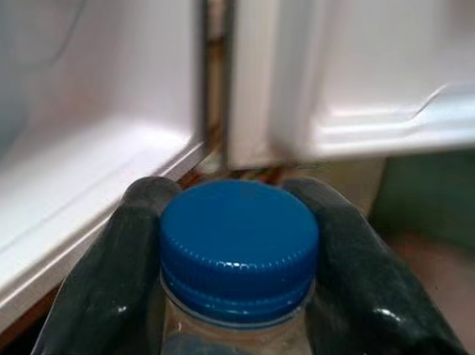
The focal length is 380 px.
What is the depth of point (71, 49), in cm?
38.5
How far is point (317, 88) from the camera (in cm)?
32.1
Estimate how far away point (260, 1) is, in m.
0.297
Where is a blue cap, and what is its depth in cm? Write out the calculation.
Position in the image: (239, 239)
Edges: (161, 251), (316, 251)
Size in pixels = 316 - 161 = 155 px
True size ≈ 2.7 cm
Depth = focal length * true size / size in pixels = 380 * 2.7 / 155 = 6.6 cm
